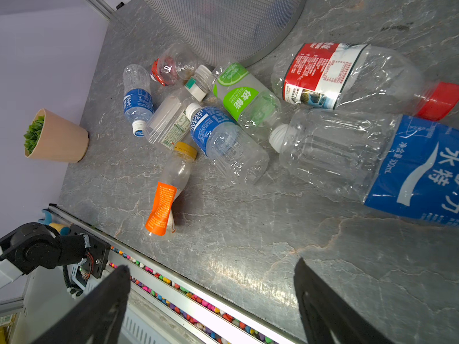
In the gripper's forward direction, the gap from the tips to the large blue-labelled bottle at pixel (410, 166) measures 0.09 m.
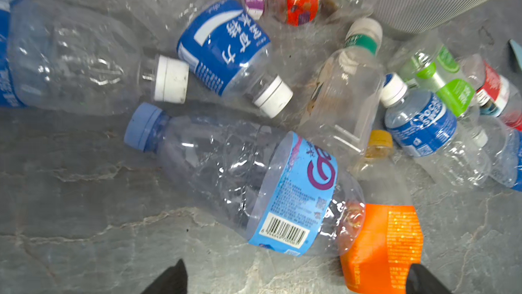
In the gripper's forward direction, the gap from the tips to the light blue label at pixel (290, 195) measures 0.10 m.
